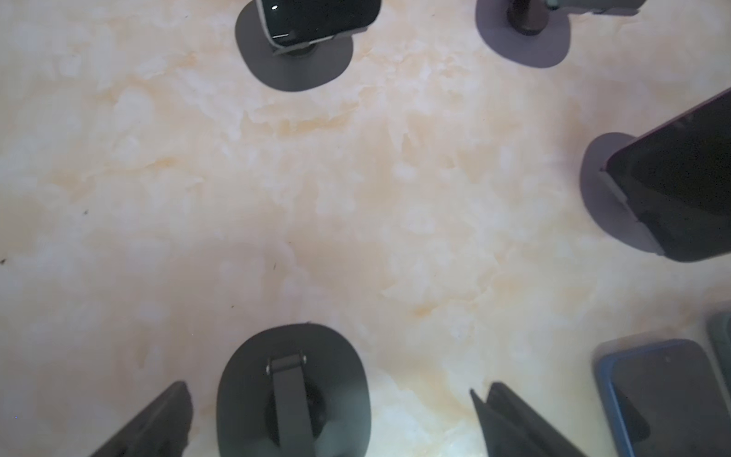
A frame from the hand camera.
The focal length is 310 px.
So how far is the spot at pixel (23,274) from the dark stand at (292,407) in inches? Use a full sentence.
The actual distance between the spot at pixel (23,274) and the dark stand at (292,407) is close to 6.5 in.
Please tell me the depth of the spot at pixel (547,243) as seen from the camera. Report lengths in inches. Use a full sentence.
Along the camera's viewing axis, the spot at pixel (547,243) is 8.8 in out.
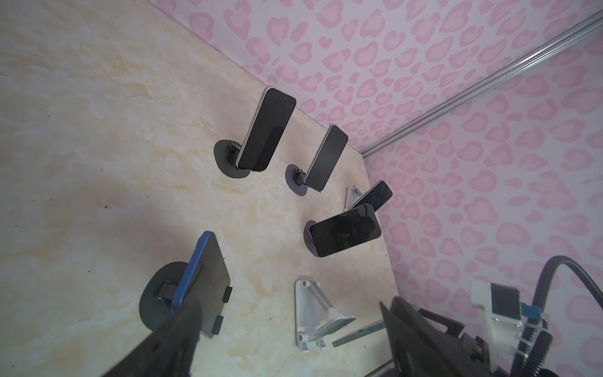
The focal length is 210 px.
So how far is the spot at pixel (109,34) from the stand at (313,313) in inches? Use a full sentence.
The actual distance between the spot at pixel (109,34) and the stand at (313,313) is close to 24.0 in.
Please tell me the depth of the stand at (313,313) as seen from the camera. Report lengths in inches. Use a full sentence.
Along the camera's viewing axis, the stand at (313,313) is 17.4 in out.
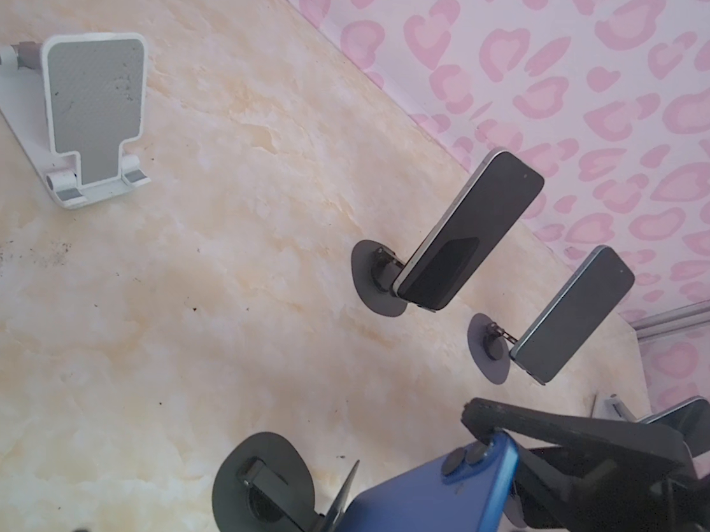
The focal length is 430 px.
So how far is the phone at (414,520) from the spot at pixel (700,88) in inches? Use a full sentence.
The actual distance between the phone at (414,520) and the spot at pixel (700,88) is close to 26.6 in.
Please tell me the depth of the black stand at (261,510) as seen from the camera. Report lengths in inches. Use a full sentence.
Along the camera's viewing axis, the black stand at (261,510) is 11.4 in out.
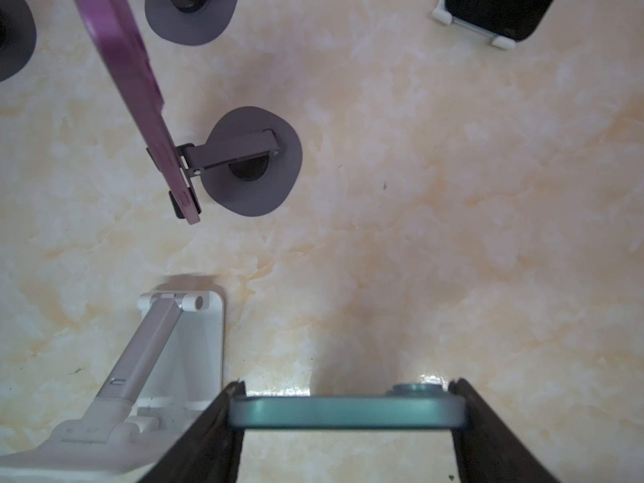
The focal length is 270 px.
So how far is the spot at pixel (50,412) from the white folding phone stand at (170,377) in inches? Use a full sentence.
The actual distance between the spot at pixel (50,412) and the white folding phone stand at (170,377) is close to 4.3 in.
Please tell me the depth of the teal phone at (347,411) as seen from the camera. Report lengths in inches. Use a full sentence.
Along the camera's viewing axis, the teal phone at (347,411) is 2.7 in out.
